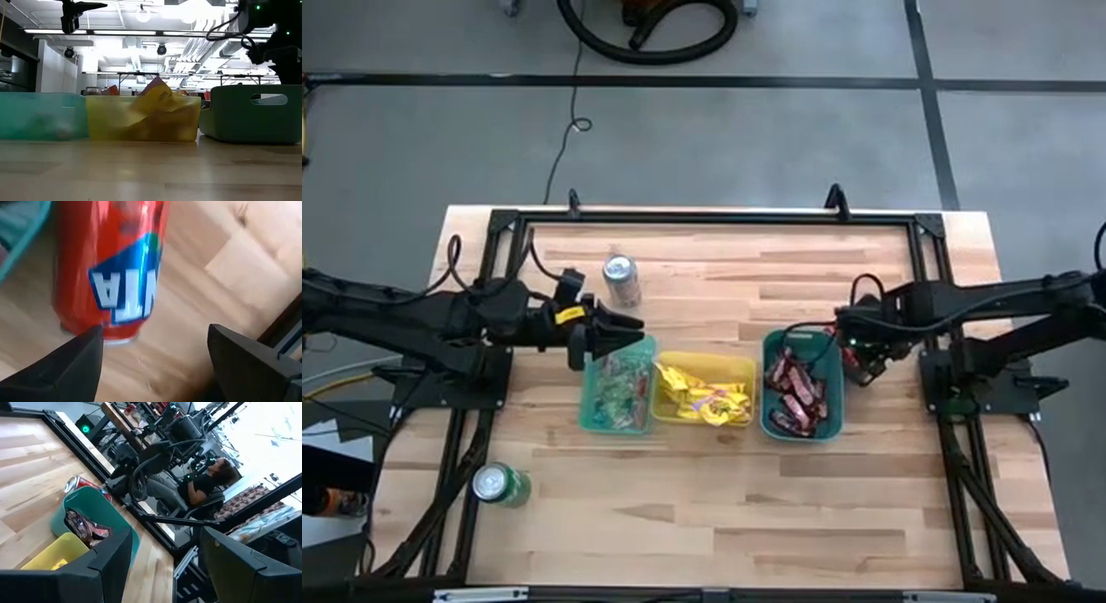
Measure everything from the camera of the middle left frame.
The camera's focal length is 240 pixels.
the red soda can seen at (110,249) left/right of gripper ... left
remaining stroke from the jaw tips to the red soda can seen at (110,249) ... 0.021m
